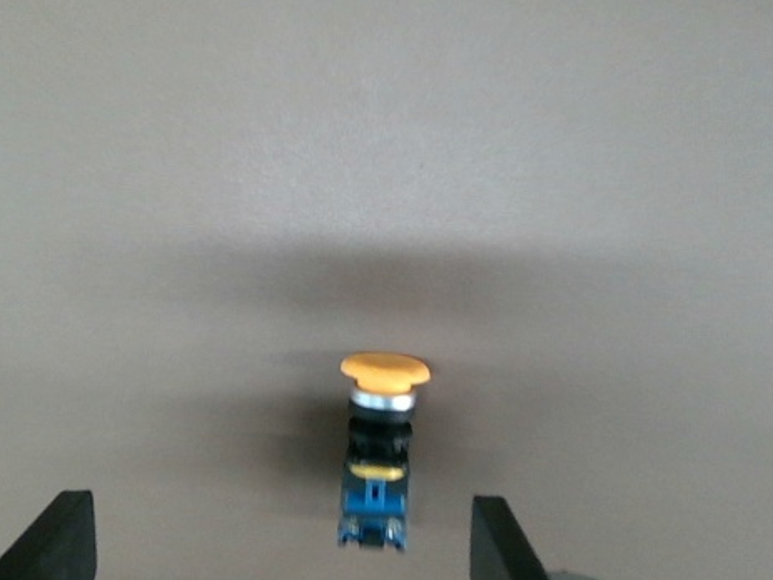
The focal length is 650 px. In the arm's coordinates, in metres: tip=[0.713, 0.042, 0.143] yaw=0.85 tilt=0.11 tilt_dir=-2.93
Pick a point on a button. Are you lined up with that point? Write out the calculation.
Button: at (381, 457)
Going straight down, the gripper lands at: (333, 388)
Error right in the image ≈ 0.023 m
Error up in the image ≈ -0.021 m
Image right, in the arm's axes = (cos(yaw), sin(yaw)) = (cos(0.85), sin(0.85)) = (0.660, 0.751)
Image up, in the arm's axes = (-sin(yaw), cos(yaw)) = (-0.751, 0.660)
Move = error right × image right + error up × image up = 0.023 × (0.660, 0.751) + (-0.021) × (-0.751, 0.660) = (0.031, 0.003) m
New position = tip + move = (0.713, 0.042) + (0.031, 0.003) = (0.744, 0.045) m
Length of the move = √(0.031² + 0.003²) = 0.031 m
Lined up (within 0.02 m)? 0.031 ≥ 0.02, so no
